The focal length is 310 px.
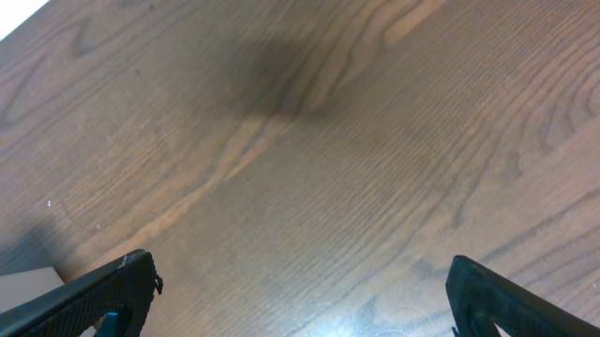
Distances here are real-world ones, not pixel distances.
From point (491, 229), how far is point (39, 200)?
0.488 meters

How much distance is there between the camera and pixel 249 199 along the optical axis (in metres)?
0.317

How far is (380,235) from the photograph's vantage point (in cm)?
29.4

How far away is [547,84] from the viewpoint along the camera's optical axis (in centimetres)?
29.2

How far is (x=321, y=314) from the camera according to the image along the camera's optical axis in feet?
0.953

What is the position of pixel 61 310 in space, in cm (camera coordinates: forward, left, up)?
(6.5, 5.1, -3.1)

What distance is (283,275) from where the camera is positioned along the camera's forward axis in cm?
30.1

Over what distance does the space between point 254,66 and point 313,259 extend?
8.54 inches

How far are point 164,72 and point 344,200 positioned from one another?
25.4 cm

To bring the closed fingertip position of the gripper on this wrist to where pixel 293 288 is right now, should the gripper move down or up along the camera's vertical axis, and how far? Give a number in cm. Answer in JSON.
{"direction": "down", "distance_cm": 8.4}

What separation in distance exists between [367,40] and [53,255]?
42.1 centimetres

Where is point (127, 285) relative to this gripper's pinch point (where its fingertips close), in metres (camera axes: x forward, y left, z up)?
(-0.010, 0.048, 0.001)

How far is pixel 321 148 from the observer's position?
0.315 meters

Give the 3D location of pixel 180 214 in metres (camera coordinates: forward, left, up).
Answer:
(0.325, 0.125, -0.051)

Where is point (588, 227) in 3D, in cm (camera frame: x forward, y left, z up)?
(27.0, -26.0, -5.4)

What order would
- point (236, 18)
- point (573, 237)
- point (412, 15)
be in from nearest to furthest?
1. point (573, 237)
2. point (412, 15)
3. point (236, 18)

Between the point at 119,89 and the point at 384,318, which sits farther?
the point at 119,89

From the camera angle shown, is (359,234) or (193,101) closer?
(359,234)

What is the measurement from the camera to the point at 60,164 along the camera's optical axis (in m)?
0.356

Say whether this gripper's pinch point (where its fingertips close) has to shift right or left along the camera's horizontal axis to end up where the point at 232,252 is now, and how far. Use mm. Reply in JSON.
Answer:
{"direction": "left", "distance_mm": 66}

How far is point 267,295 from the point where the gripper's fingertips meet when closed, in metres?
0.227

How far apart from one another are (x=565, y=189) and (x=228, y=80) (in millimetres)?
351

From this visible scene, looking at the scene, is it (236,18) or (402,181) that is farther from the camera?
(236,18)

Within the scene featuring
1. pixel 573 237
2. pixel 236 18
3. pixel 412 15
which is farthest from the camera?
pixel 236 18

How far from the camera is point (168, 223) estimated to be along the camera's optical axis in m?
0.326

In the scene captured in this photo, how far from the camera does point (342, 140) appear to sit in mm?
313

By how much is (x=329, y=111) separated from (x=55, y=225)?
0.336 m
